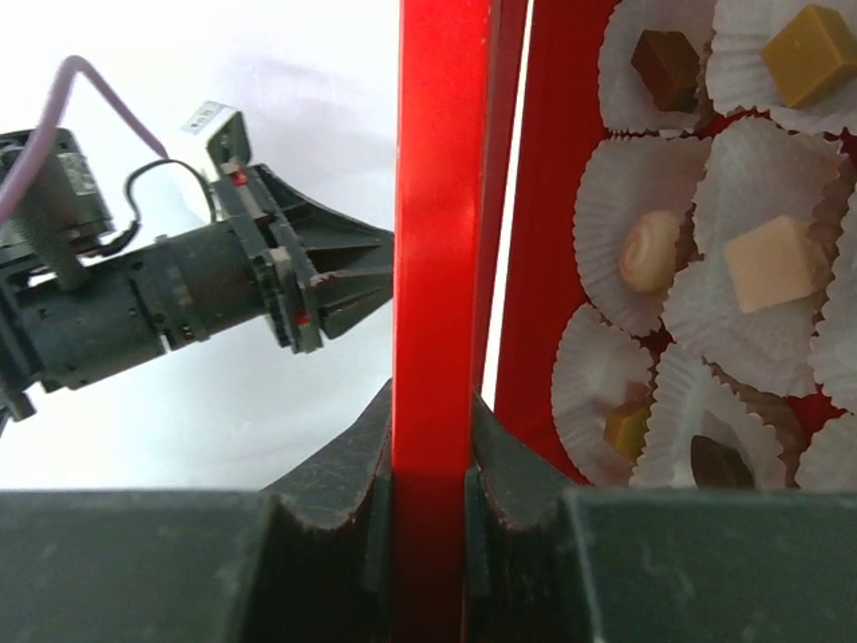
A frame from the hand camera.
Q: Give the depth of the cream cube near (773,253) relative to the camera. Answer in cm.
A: 20.7 cm
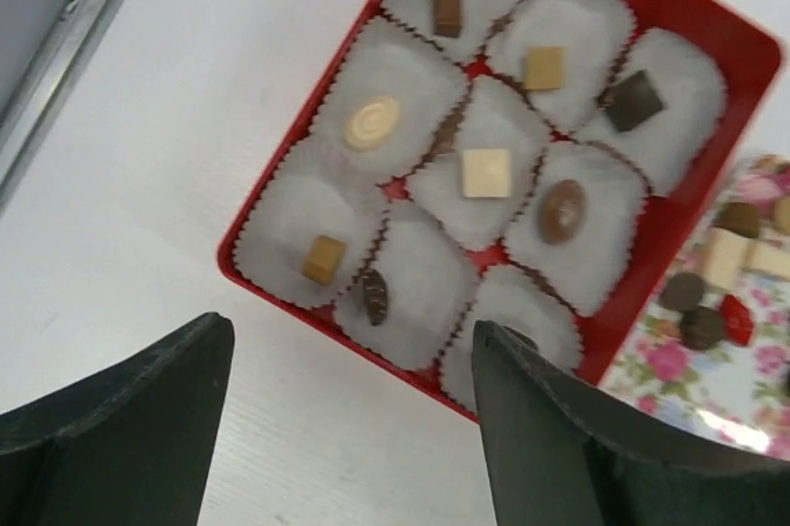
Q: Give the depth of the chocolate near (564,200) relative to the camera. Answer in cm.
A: 33.6 cm
